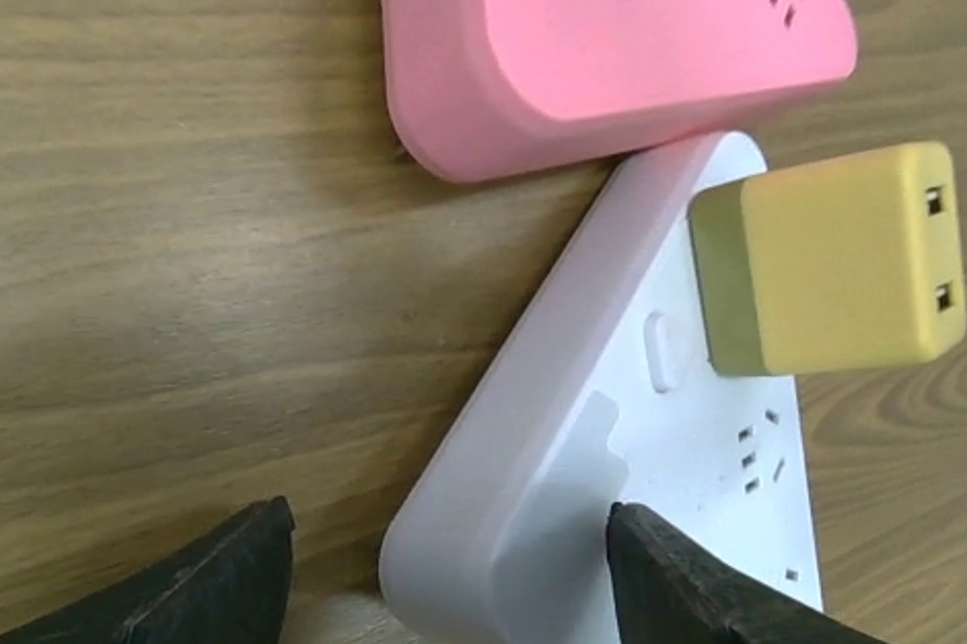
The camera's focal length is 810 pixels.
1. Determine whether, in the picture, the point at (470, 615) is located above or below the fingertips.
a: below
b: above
a
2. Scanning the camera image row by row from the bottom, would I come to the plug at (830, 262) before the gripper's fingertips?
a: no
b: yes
a
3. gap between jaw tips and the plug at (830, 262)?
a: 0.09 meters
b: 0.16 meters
a
